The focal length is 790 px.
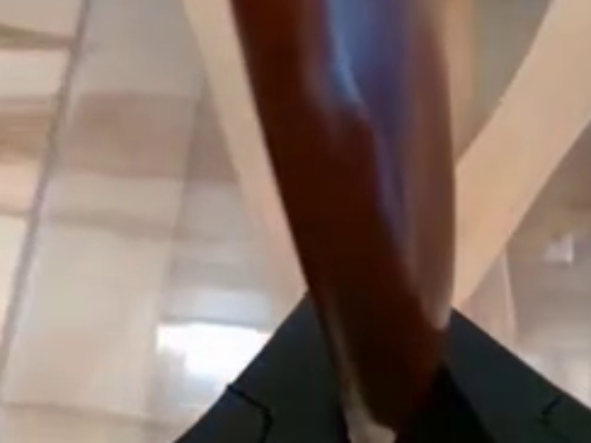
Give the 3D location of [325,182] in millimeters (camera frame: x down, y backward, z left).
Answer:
(-3, -65, -2)

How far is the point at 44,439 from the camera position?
240 millimetres

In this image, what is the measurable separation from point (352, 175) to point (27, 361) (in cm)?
21.0

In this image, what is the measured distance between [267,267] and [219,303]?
0.062ft

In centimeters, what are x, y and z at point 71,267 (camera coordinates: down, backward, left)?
(1.5, -25.8, 7.3)

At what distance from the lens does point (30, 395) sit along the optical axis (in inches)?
9.64

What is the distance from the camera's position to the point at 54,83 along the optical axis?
28.2 cm

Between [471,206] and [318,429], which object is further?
[471,206]

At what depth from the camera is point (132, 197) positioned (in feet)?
0.869

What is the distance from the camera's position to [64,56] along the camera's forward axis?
0.937 feet

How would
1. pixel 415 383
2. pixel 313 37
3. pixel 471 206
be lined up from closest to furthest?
pixel 313 37 < pixel 415 383 < pixel 471 206

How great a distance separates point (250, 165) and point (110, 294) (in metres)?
0.088

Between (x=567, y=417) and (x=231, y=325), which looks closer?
(x=567, y=417)

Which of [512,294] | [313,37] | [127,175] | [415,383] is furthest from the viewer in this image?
[127,175]

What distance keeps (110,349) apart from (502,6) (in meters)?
0.179

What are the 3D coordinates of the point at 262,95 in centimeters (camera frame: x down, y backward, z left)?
(-1.0, -6.3, 0.3)

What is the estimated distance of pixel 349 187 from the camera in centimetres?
6.5

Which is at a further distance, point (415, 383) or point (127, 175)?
point (127, 175)

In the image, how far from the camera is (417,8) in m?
0.067

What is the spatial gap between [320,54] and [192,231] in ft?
0.658

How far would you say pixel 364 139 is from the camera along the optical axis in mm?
63

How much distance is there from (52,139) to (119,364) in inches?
3.31

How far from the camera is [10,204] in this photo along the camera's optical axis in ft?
0.877
